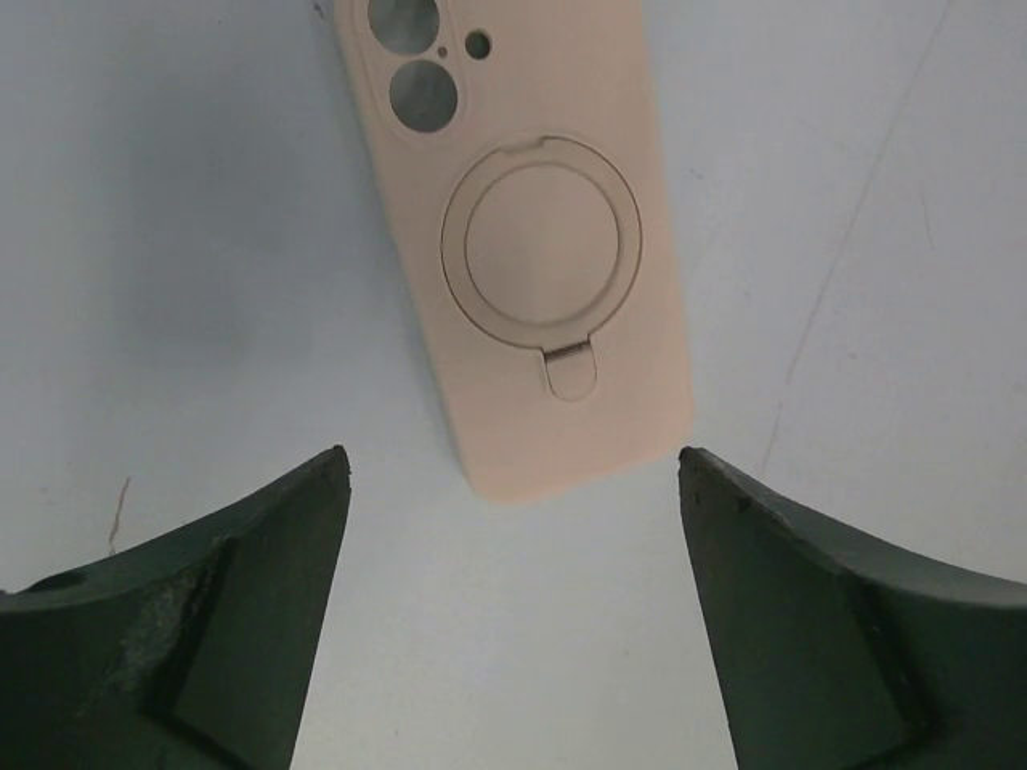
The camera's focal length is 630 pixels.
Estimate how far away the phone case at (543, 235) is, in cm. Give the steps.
Physical size ~ 7.8 cm
Opposite edges: (400, 254), (667, 219)
Apparent size = sqrt((667 - 400)**2 + (254 - 219)**2) = 269 px
Depth = focal length * physical size / apparent size = 630 * 7.8 / 269 = 18.3 cm
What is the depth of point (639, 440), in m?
0.201
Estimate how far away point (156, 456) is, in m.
0.173
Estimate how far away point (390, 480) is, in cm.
19.3
